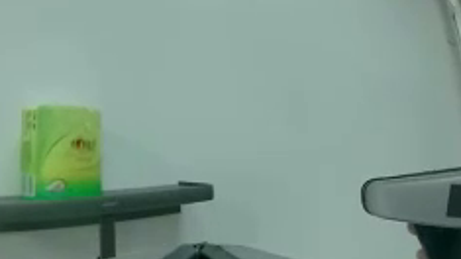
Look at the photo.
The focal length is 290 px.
1. narrower than 0.1 m, the green box? Write 1 for yes and 0 for no.
1
